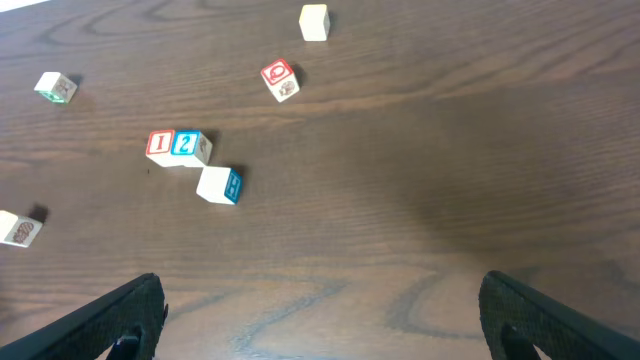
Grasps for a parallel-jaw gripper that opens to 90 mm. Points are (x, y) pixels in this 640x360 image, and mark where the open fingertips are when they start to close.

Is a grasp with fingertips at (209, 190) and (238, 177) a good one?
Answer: No

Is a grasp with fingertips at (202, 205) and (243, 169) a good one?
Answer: Yes

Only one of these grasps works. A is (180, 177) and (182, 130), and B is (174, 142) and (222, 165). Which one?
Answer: A

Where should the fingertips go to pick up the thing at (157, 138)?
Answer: [[190, 183], [203, 125]]

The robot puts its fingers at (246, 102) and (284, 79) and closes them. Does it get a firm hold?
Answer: No

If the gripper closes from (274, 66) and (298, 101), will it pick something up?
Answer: Yes

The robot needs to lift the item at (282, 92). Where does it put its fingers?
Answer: [[263, 96], [302, 74]]

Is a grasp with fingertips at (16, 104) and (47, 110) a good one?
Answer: No

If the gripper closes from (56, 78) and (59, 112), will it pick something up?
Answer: Yes

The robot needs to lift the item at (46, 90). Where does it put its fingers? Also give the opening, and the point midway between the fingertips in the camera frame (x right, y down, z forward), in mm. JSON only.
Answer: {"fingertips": [[40, 96], [76, 101]], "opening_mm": 71, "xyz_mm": [-367, -112, 455]}

